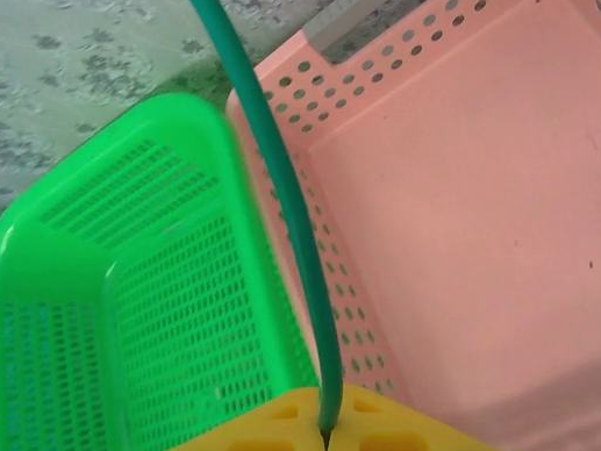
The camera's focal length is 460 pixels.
the spot at pixel (54, 101) depth (cm) = 33
estimated depth of the spot at pixel (278, 209) (cm) = 26
far object the spot at pixel (173, 329) vs the spot at pixel (405, 228) = spot at pixel (173, 329)
depth order the spot at pixel (74, 160) vs the spot at pixel (398, 40) - farther = spot at pixel (74, 160)
